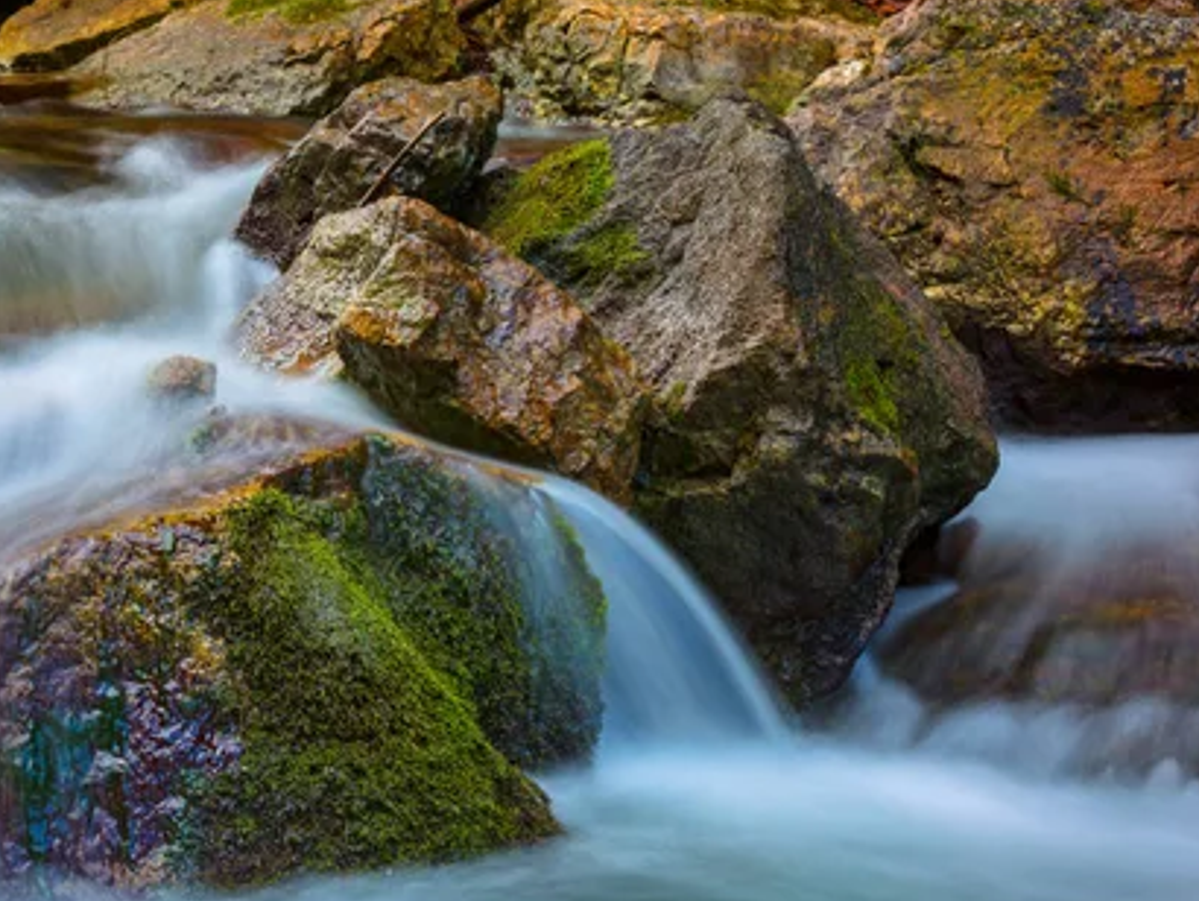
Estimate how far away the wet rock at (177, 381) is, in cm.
494.5
